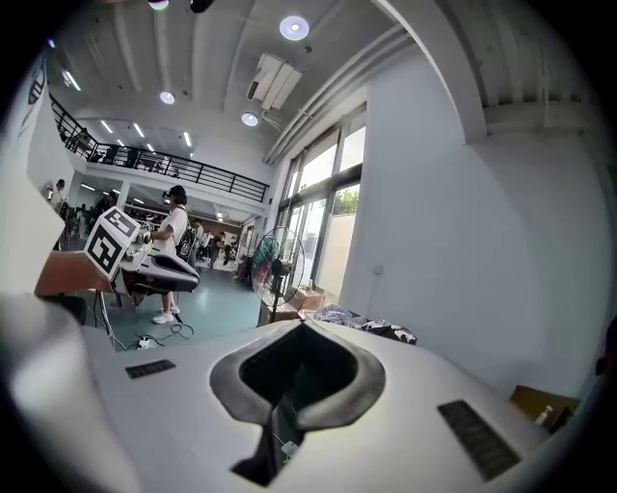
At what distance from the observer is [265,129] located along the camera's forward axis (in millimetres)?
4379

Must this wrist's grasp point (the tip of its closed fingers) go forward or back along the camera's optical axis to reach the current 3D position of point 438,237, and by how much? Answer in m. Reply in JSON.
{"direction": "forward", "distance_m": 0.741}

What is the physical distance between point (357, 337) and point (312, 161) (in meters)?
4.26

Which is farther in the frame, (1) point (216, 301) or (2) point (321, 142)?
(2) point (321, 142)

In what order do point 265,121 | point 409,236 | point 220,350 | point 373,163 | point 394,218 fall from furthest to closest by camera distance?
point 265,121
point 373,163
point 394,218
point 409,236
point 220,350

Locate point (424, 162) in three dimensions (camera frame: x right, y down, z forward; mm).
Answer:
(1052, -758, 963)

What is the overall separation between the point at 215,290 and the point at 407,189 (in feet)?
12.16

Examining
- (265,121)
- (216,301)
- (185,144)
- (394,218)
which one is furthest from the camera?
(265,121)

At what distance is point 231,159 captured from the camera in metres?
4.27

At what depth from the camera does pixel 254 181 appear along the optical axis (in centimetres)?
482.1

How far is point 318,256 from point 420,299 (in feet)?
5.86

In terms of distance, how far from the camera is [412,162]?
106.8cm

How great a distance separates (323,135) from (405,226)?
3687mm

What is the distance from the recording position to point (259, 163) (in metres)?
4.84

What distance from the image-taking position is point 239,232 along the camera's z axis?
5.29 metres

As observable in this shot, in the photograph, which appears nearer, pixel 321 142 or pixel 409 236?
pixel 409 236

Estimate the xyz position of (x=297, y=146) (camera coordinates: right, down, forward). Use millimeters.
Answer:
(-269, -3231, 4099)

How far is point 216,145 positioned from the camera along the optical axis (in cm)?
387.4

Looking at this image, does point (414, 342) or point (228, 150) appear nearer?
point (414, 342)

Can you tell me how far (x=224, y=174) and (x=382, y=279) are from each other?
17.601ft

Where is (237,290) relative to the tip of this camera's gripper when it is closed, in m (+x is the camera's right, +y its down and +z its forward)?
(-1.618, 0.968, 3.103)

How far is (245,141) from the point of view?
4337 millimetres

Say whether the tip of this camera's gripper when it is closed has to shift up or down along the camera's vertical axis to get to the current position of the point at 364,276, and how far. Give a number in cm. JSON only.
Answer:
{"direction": "down", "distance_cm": 23.7}

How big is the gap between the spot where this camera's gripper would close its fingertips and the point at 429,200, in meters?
1.36

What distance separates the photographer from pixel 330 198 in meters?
2.57

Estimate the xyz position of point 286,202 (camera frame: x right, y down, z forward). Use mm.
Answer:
(-555, -1312, 4107)

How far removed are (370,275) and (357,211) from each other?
748 mm
